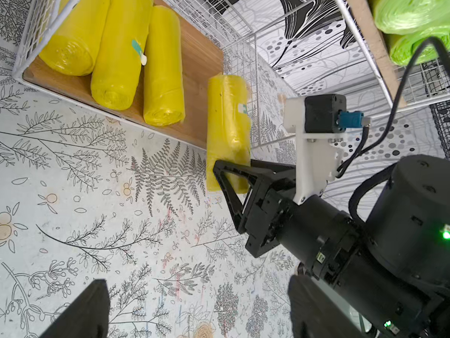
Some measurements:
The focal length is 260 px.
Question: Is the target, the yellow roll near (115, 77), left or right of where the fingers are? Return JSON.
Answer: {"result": "left"}

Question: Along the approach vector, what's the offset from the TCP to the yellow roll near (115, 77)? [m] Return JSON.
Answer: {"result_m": 0.180}

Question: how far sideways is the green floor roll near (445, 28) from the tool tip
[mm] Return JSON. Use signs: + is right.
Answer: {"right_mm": 175}

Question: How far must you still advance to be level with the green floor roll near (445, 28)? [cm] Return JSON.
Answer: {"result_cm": 13.2}

